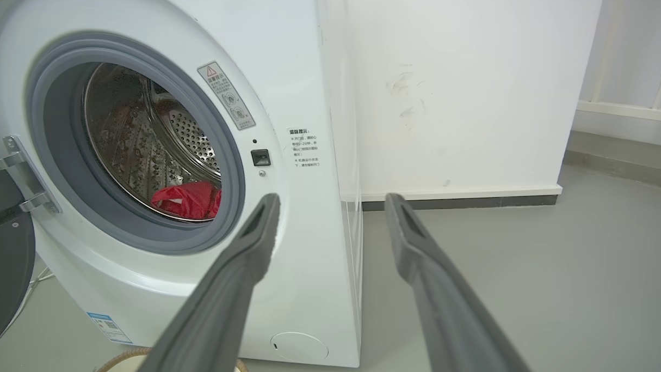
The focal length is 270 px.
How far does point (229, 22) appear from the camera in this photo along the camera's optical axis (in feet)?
0.850

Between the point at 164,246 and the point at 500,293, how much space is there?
77.0 cm

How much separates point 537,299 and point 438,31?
2.456ft

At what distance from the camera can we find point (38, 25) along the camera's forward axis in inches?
11.80

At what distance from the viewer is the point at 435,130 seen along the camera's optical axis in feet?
2.885

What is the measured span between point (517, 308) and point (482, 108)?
56.7 centimetres

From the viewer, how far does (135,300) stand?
51.5cm

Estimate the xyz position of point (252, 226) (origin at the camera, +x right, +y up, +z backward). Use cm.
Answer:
(-2.8, -1.4, -9.5)

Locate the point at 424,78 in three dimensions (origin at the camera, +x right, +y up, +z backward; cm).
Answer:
(28.2, 32.5, -81.1)

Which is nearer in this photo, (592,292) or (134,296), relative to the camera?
(134,296)

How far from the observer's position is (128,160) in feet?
2.145

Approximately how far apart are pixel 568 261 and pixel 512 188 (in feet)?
0.930

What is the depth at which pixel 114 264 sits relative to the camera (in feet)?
1.626

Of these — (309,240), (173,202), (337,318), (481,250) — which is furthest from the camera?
(481,250)

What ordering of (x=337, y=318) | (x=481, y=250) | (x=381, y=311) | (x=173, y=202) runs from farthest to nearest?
(x=481, y=250) > (x=381, y=311) > (x=173, y=202) > (x=337, y=318)

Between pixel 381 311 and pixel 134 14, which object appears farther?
pixel 381 311

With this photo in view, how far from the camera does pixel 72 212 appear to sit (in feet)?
1.473

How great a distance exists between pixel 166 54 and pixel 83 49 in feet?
0.364

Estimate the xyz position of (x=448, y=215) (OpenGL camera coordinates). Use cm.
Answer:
(42.8, -10.6, -97.7)

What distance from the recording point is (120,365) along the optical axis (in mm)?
468

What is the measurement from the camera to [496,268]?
2.450ft

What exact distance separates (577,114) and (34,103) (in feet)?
6.016

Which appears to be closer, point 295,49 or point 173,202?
point 295,49
